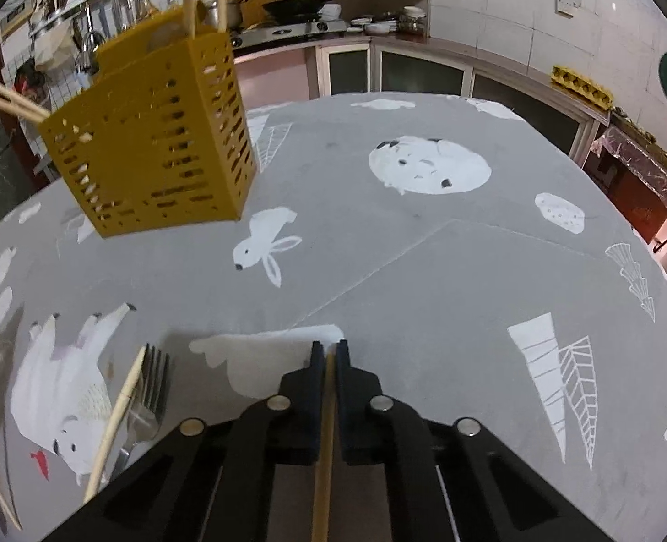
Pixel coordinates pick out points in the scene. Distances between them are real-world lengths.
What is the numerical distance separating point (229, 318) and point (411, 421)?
0.352ft

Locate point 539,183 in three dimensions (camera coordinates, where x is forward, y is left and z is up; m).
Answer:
(0.209, -0.200, 0.085)

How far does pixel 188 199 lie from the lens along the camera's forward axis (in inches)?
6.88

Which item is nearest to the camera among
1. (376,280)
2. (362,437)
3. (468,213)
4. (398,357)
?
(362,437)

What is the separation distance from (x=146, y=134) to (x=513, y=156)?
0.326 m

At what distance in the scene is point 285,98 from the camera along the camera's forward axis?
1.073m

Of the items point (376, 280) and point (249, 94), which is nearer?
point (376, 280)

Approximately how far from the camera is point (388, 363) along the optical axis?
4.87 inches

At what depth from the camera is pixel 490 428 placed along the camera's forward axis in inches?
3.88

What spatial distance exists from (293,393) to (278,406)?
0.037 feet

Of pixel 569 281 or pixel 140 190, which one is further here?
pixel 140 190

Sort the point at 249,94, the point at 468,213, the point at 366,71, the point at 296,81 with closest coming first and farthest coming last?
1. the point at 468,213
2. the point at 249,94
3. the point at 296,81
4. the point at 366,71

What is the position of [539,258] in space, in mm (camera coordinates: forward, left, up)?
(155, -141, 9)

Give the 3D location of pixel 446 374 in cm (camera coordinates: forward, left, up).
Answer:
(11.8, -5.3, -4.8)

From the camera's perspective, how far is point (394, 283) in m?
0.150

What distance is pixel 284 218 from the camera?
185 millimetres

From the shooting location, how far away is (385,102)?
303mm

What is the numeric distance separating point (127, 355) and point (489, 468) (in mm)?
177

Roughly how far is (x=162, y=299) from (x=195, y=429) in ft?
0.364

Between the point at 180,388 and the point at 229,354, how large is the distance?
0.033 m

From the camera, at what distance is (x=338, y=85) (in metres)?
1.127

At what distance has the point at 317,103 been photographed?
1.011ft
